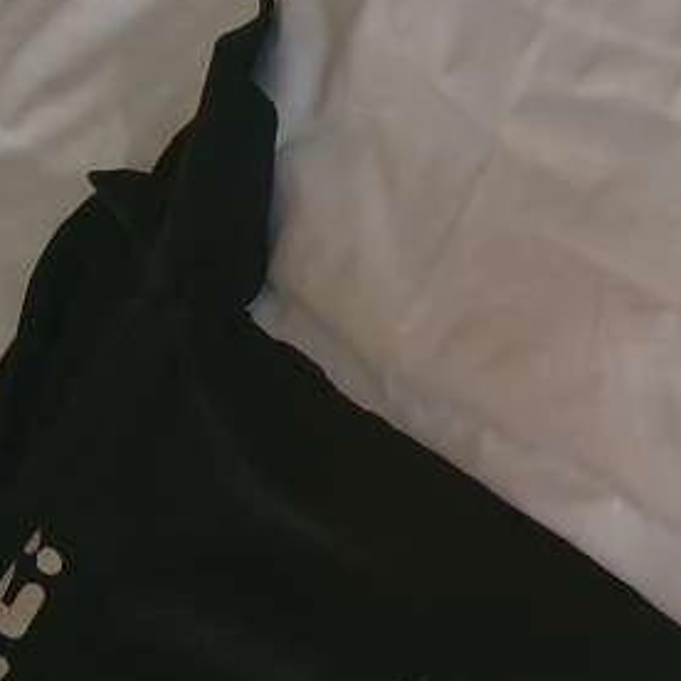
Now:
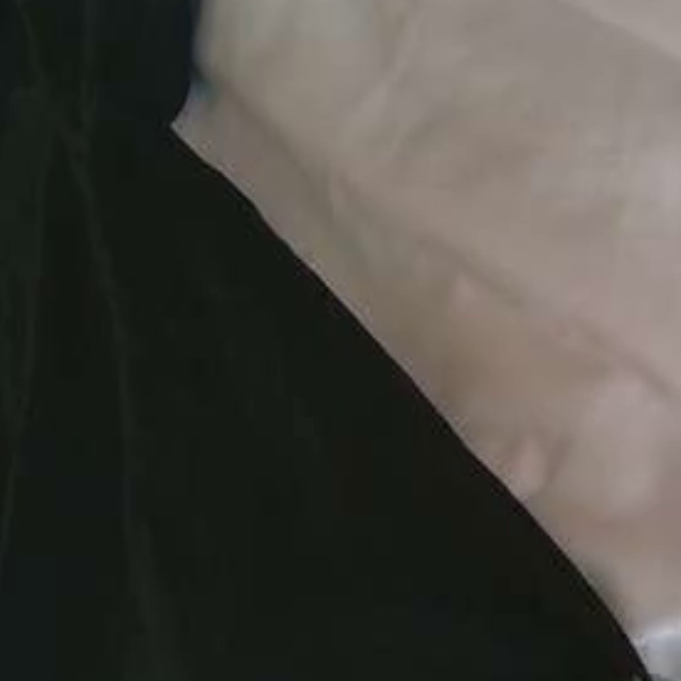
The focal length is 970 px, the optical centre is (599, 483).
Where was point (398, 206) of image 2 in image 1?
[438, 385]
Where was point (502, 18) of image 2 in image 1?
[510, 255]
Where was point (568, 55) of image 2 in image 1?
[559, 280]
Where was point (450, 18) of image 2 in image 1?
[473, 254]
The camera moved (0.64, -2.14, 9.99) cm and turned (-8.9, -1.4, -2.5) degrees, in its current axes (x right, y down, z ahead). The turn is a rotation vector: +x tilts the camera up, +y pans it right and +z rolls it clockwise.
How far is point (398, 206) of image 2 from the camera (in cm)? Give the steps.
Match in image 1: (438, 385)
Lens distortion: small
Corrected for the turn = (438, 385) rotated by (8.9, 1.4, 2.5) degrees = (466, 223)
Parallax in x = 466 − 398 = 68 px
Pixels from centre = 466 − 599 = -133 px
Depth = (focal length × move right − pixels from centre × move ahead) / parallax = (970 × 0.64 − (-133) × 9.99) / 68 = (620.8 − (-1328.67)) / 68 = 1949.47 / 68 = 28.7 cm
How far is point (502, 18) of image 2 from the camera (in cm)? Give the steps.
Match in image 1: (510, 255)
Lens distortion: small
Corrected for the turn = (510, 255) rotated by (8.9, 1.4, 2.5) degrees = (544, 86)
Parallax in y = 86 − 18 = 68 px
Pixels from centre = 86 − 483 = -397 px
Depth = (focal length × move down − pixels from centre × move ahead) / parallax = (970 × (-2.14) − (-397) × 9.99) / 68 = (-2075.8 − (-3966.03)) / 68 = 1890.23 / 68 = 27.8 cm
